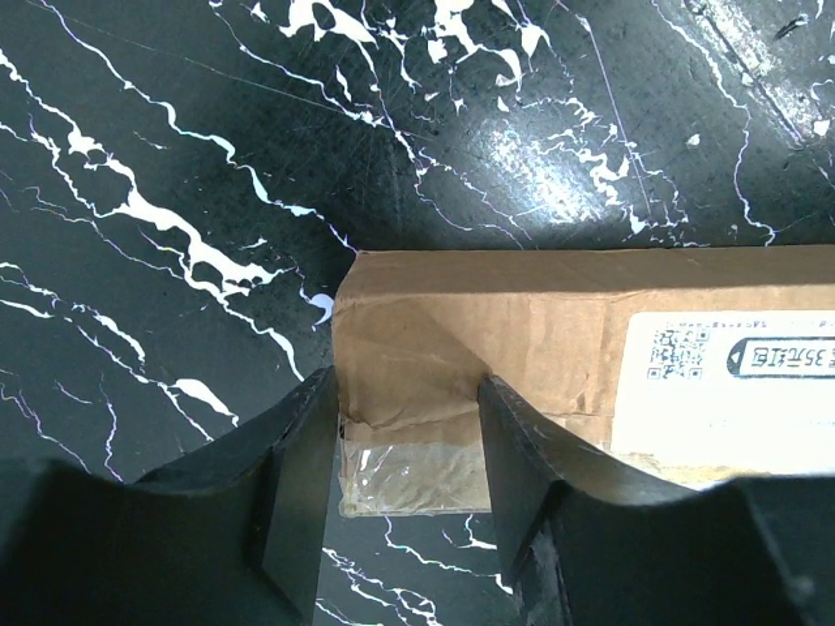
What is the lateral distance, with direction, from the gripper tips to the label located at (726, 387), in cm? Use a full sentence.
The arm's lateral step to align the jaws with the label located at (726, 387) is 9.1 centimetres to the right.
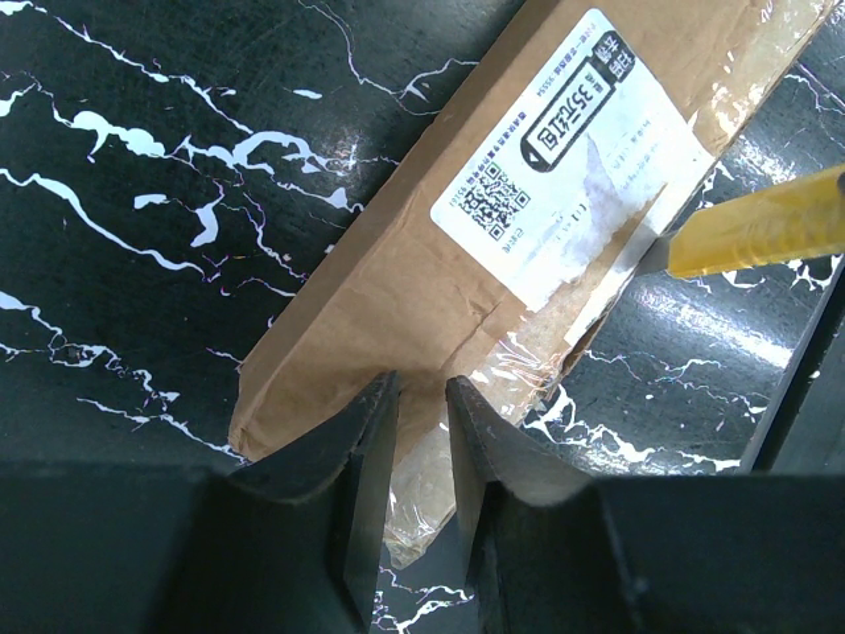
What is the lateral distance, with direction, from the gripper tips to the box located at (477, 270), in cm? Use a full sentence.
The arm's lateral step to align the jaws with the box located at (477, 270) is 1.7 centimetres to the right.
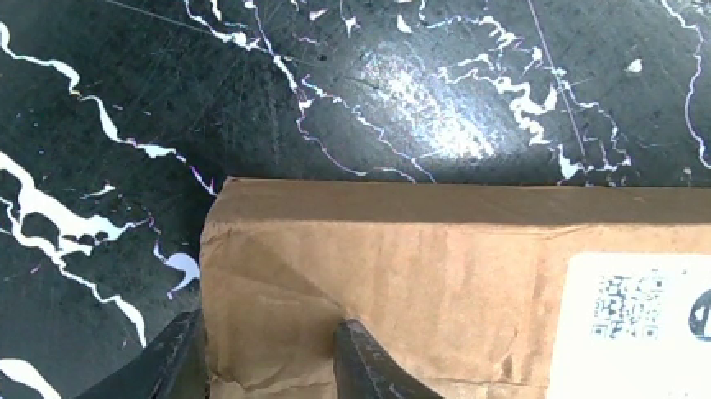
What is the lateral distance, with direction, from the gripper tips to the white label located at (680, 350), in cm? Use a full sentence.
The arm's lateral step to align the jaws with the white label located at (680, 350) is 9.4 centimetres to the right.
